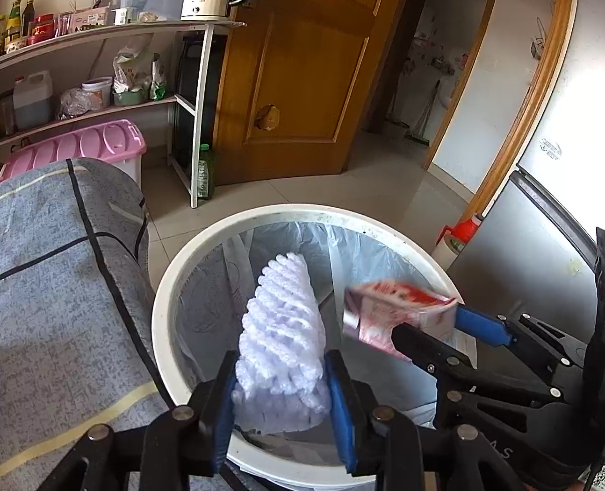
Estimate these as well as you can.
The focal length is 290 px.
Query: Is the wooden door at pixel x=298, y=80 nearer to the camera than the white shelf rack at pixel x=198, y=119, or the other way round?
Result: The white shelf rack is nearer the lens.
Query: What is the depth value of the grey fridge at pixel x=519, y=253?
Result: About 50.3 cm.
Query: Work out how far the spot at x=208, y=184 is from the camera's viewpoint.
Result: The spot at x=208, y=184 sits about 106.3 cm away.
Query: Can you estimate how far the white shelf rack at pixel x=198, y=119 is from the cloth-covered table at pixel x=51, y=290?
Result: About 83.3 cm, straight-line.
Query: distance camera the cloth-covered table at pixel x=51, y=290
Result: Close to 14.8 cm.
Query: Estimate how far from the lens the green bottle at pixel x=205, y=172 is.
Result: The camera is 102.9 cm from the green bottle at pixel x=205, y=172.
